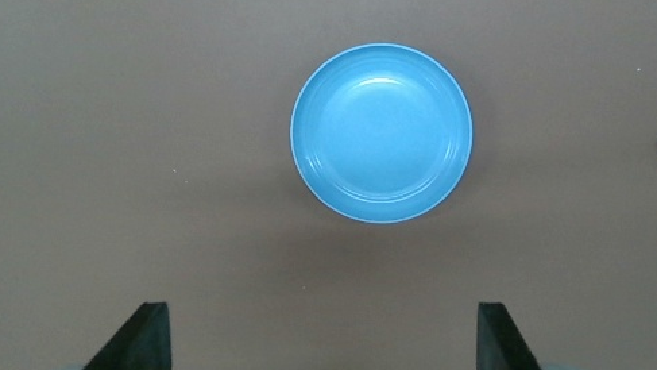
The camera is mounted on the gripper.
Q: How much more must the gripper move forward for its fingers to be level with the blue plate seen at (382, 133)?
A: Roughly 42.0 centimeters
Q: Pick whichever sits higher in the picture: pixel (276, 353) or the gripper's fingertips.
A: The gripper's fingertips
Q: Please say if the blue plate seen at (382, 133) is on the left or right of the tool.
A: Right
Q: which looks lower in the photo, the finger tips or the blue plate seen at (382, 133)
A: The finger tips
